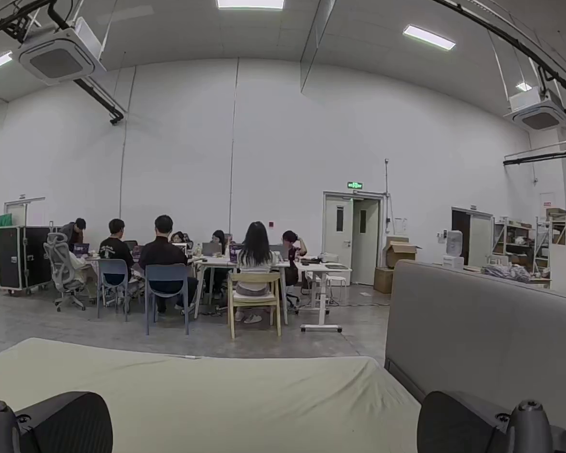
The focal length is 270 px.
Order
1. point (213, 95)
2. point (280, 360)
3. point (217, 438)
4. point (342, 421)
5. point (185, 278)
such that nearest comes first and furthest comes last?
point (217, 438), point (342, 421), point (280, 360), point (185, 278), point (213, 95)

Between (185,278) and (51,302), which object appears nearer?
(185,278)

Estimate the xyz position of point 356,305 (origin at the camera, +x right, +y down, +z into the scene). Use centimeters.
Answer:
(130.8, 135.5, 459.6)

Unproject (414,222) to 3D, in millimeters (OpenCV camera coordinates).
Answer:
(3304, -183, 6431)

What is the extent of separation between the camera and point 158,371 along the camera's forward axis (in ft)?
3.27

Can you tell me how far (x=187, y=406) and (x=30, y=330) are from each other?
3.00 metres

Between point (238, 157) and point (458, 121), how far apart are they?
636.7 cm

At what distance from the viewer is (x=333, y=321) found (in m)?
3.51

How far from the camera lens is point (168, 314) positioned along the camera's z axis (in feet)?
11.14

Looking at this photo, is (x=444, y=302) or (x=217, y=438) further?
(x=444, y=302)

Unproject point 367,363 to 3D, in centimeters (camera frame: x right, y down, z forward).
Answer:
(42.1, 65.0, 117.5)

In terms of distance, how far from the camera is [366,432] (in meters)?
0.67

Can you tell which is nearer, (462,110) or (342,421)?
(342,421)

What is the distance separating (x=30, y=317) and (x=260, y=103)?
609.1 centimetres

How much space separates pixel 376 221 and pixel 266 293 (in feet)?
14.41

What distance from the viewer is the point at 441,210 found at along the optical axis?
21.536 feet

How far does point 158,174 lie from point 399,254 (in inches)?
221.65

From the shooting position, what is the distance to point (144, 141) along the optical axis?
5673 mm

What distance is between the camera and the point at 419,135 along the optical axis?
652.6 centimetres

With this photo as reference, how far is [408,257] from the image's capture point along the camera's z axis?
572.9 cm

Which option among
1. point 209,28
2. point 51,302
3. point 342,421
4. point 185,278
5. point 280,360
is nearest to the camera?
point 342,421

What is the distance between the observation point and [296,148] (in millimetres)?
6095

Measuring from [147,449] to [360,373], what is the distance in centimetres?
91.6
